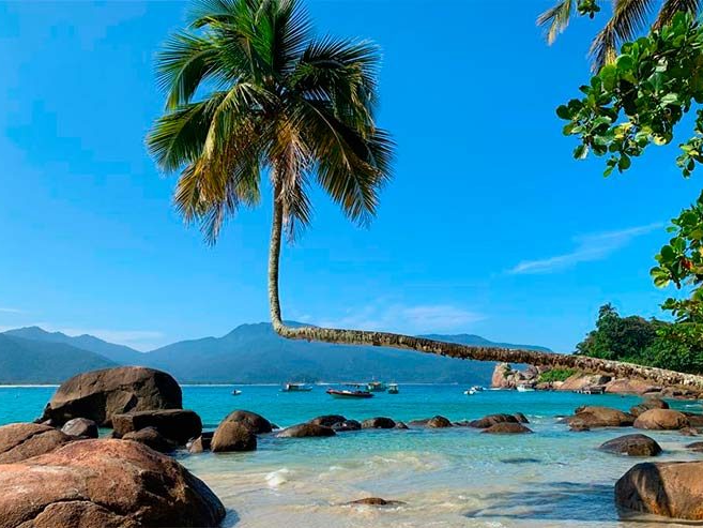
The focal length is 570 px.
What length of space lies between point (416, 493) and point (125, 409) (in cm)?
1739

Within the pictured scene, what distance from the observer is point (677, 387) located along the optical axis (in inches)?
198

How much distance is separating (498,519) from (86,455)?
5.46 meters

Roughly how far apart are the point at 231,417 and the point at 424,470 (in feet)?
36.7

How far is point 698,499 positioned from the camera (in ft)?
24.6

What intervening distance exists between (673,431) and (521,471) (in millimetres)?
14300

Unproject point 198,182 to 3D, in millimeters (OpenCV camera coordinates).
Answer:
(-2706, -1440, 10204)

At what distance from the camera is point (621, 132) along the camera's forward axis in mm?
3432

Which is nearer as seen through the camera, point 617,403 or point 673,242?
point 673,242

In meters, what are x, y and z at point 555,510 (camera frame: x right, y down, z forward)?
(3.08, 3.71, 8.55)

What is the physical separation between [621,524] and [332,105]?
771 centimetres

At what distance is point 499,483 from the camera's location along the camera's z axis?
36.6ft

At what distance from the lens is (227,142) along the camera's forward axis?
30.9 ft

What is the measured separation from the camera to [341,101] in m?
9.80

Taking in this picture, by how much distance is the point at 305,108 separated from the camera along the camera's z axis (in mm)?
9522

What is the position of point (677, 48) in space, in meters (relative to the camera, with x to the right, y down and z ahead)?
(1.77, -1.17, 3.06)

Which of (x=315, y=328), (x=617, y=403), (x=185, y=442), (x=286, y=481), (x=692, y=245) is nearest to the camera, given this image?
(x=692, y=245)

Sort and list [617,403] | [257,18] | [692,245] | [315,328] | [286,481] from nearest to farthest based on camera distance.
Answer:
[692,245] → [315,328] → [257,18] → [286,481] → [617,403]

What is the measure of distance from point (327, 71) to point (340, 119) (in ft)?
2.78

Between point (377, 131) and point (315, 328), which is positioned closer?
point (315, 328)

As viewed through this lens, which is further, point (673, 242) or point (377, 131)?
point (377, 131)

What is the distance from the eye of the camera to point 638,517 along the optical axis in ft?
25.6

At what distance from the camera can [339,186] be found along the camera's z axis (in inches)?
408
